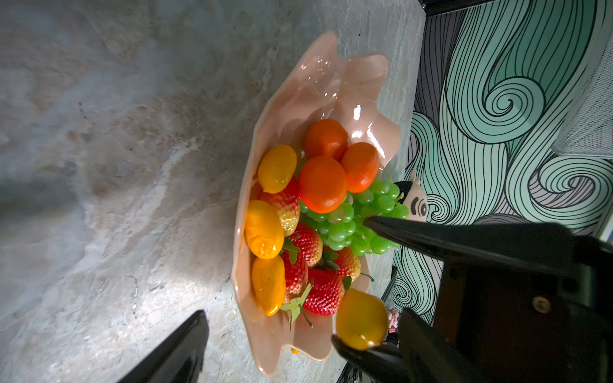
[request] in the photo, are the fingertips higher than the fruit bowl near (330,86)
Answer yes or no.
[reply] No.
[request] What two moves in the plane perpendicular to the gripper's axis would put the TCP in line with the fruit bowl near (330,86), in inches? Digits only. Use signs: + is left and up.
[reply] [-1, 3]
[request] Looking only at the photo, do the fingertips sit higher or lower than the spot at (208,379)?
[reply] Higher.
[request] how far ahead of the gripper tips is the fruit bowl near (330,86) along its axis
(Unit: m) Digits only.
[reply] 0.13
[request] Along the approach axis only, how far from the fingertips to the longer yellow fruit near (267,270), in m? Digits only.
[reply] 0.05
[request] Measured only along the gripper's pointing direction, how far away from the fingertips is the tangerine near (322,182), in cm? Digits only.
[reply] 9
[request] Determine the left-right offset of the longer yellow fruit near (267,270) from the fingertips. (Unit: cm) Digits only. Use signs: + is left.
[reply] 2
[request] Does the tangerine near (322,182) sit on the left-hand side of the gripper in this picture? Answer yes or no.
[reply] No.
